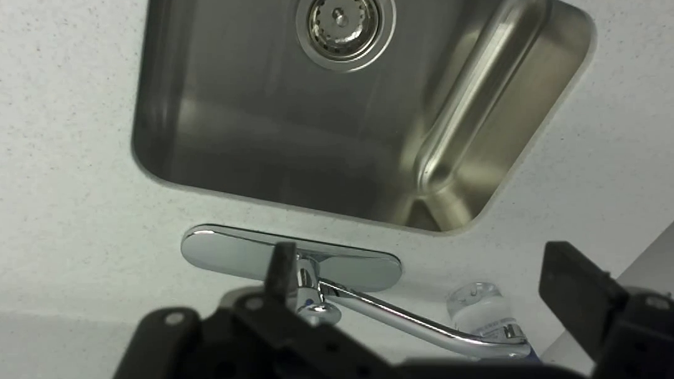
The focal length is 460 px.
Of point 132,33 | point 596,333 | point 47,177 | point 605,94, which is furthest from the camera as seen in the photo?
point 605,94

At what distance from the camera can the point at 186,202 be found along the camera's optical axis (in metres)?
0.449

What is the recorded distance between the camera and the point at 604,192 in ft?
1.751

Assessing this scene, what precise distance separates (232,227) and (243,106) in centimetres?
16.9

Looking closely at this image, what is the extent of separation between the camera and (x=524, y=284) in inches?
24.25

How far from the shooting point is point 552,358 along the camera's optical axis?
0.740 metres

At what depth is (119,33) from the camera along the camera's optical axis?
350mm

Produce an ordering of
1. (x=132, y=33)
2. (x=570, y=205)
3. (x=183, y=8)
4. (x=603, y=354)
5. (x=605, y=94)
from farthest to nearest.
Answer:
(x=570, y=205), (x=183, y=8), (x=605, y=94), (x=132, y=33), (x=603, y=354)

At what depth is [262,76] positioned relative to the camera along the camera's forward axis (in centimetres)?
55.1

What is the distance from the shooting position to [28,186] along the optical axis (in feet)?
1.354

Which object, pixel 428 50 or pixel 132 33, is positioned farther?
pixel 428 50

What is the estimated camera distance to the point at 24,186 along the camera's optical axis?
41.2 cm

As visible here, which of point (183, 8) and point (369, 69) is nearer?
point (183, 8)

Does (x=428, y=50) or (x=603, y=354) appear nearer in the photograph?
(x=603, y=354)

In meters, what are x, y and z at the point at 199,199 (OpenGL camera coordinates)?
(-0.136, -0.010, -0.450)

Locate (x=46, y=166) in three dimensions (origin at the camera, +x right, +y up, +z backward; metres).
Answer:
(-0.259, 0.020, -0.404)

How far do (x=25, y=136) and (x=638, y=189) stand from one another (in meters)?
0.635

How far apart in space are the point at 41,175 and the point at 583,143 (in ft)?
1.746

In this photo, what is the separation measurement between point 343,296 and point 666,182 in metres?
0.398

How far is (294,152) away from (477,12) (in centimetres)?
27.9

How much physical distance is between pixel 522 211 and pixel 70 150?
0.473 m

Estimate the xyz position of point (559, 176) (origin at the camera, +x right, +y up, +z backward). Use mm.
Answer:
(245, 14, -510)

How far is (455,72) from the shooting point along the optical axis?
581mm
